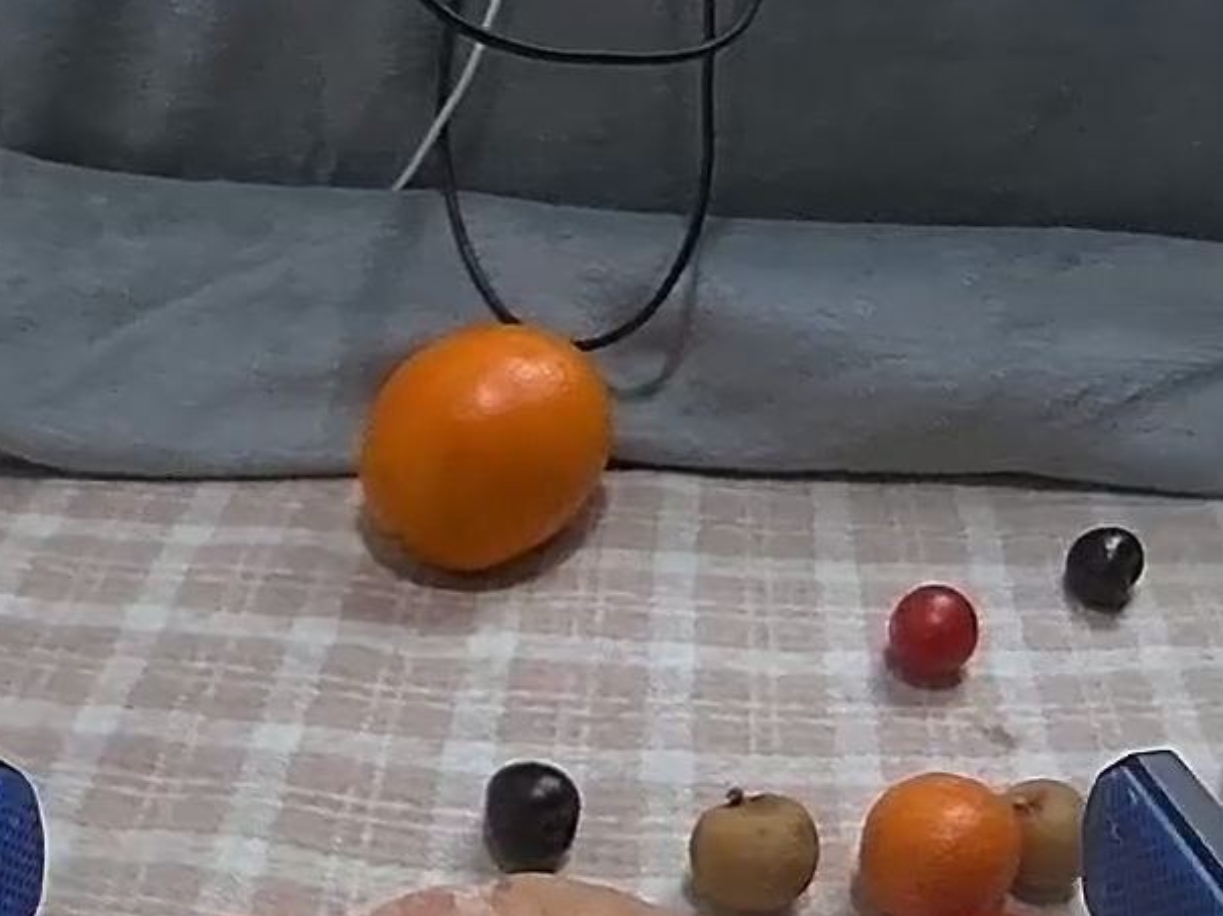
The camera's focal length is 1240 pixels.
<question>Please give distance of the large orange @ (490, 421) from the grey blanket @ (1143, 174). (in cm) Number only.</question>
<answer>25.1</answer>
<question>In this image, is the large orange @ (490, 421) narrower than 9.4 centimeters?</question>
<answer>Yes</answer>
<question>please estimate depth for the large orange @ (490, 421)
(in cm) Number only.</question>
<answer>33.5</answer>
